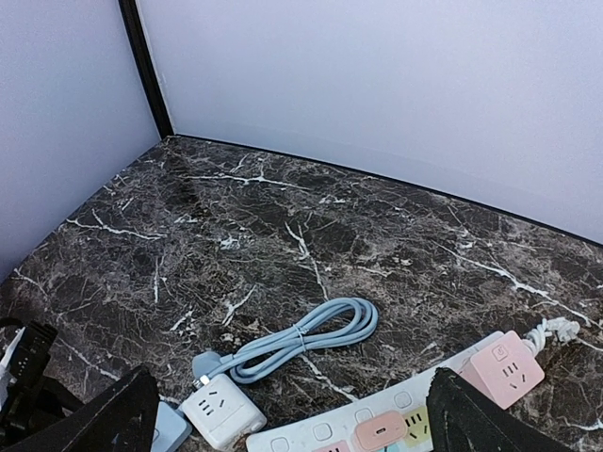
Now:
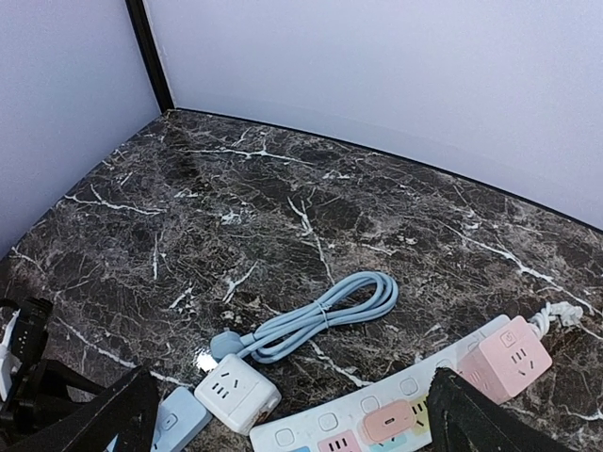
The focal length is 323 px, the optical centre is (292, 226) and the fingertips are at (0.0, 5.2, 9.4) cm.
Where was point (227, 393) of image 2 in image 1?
[212, 411]
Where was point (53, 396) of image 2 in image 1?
[49, 414]
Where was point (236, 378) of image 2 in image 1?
[222, 397]
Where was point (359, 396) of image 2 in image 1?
[353, 409]
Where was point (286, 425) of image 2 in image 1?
[282, 434]
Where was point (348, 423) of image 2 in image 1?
[342, 433]
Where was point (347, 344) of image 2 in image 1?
[344, 363]
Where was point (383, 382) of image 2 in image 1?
[377, 395]
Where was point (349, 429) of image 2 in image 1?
[342, 440]
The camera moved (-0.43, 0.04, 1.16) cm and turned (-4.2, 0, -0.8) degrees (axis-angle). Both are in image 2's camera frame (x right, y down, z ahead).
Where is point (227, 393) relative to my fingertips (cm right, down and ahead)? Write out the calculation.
Same point in image 1: (212, 411)
Lens distortion: too large to triangulate
Estimated depth ≈ 25.6 cm
Right of the camera ≈ -5.7 cm
Down from the camera ≈ 14.7 cm
From the fingertips = (right, down, depth) − fingertips = (-5.7, 14.7, 25.6) − (0.0, 5.2, 9.4) = (-5.7, 9.5, 16.2) cm
Would closing now pinch that exact spot? no
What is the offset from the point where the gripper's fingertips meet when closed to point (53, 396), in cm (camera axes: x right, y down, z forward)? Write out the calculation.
Same point in image 1: (49, 414)
Lens distortion: too large to triangulate
Estimated depth ≈ 19.9 cm
Right of the camera ≈ -20.7 cm
Down from the camera ≈ 14.7 cm
From the fingertips = (right, down, depth) − fingertips = (-20.7, 14.7, 19.9) − (0.0, 5.2, 9.4) = (-20.7, 9.5, 10.5) cm
Would closing now pinch that exact spot? no
